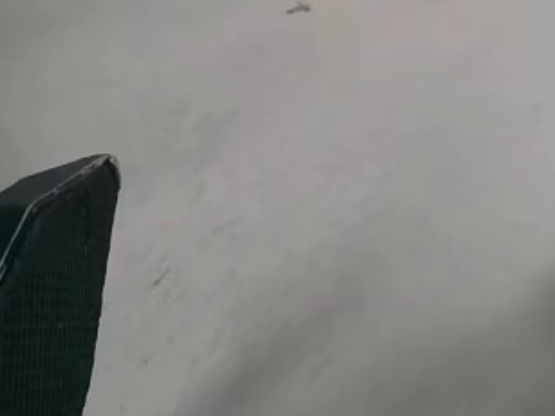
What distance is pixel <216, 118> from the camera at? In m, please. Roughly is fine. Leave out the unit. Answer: 0.22
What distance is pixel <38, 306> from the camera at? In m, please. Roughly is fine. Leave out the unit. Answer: 0.07
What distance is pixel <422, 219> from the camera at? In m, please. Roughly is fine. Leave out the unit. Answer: 0.19
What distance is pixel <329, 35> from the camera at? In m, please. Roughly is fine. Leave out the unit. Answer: 0.24
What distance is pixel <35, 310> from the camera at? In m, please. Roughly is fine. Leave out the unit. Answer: 0.07
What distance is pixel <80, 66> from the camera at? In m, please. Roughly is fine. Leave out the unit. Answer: 0.24
